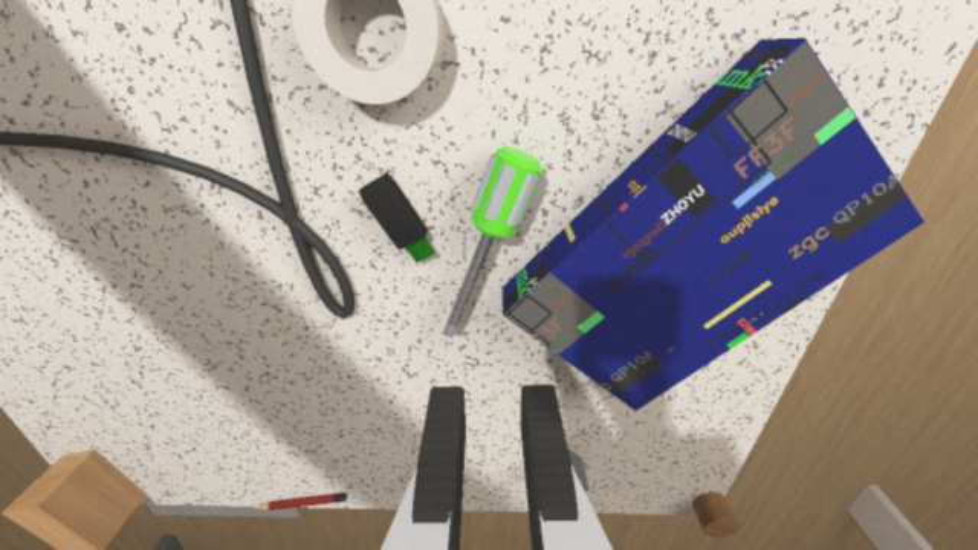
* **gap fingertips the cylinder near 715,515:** 13.4 in
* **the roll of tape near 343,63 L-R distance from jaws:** left by 2.4 in
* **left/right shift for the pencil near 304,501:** left by 6.3 in
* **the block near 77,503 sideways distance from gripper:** left by 12.2 in
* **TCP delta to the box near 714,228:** right by 4.2 in; up by 0.1 in; forward by 4.2 in
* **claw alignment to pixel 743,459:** right by 8.1 in; down by 8.2 in
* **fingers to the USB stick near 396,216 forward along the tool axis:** 5.0 in
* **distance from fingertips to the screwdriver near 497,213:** 4.4 in
